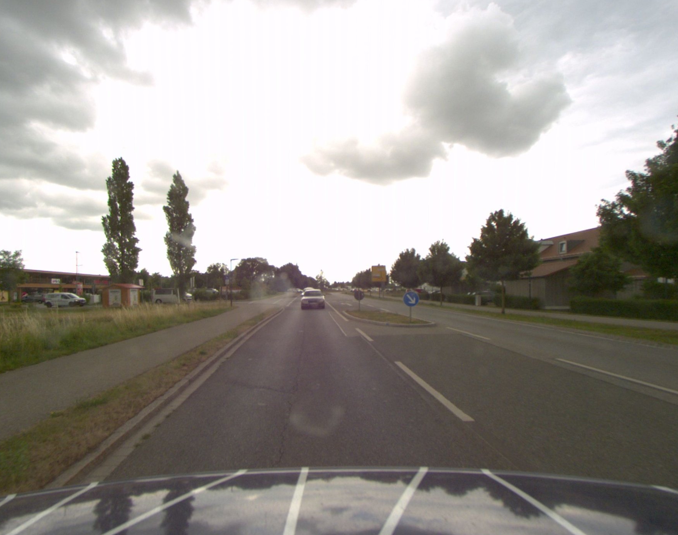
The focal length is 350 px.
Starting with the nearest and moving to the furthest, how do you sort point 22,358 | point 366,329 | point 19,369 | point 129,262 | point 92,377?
1. point 92,377
2. point 19,369
3. point 22,358
4. point 366,329
5. point 129,262

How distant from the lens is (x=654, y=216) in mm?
12569

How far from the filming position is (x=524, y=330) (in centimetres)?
1342

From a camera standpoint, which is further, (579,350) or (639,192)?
(639,192)

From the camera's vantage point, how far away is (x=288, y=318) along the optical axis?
18.8 meters

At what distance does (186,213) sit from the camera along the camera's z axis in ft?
128

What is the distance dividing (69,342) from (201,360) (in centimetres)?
510

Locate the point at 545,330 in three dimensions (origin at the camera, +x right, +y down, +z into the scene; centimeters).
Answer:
(734, 235, 1337)

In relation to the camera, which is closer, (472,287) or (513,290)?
(513,290)

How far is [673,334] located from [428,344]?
11.5m

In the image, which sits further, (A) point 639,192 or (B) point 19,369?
(A) point 639,192

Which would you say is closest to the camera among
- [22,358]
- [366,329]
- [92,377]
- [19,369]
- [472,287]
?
[92,377]

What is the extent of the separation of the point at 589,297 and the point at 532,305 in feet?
17.9

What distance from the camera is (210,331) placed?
13.5m

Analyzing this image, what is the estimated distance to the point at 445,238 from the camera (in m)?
37.3

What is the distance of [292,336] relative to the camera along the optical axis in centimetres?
1181

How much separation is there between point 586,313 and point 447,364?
78.8 feet

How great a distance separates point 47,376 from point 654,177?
18.2 meters

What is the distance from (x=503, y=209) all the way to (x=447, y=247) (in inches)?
464

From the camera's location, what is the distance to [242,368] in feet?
23.5

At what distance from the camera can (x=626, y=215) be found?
48.3ft

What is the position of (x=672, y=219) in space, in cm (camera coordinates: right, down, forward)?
(1037, -144, 1235)

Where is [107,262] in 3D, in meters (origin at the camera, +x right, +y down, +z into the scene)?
(-26.91, -0.54, 38.11)
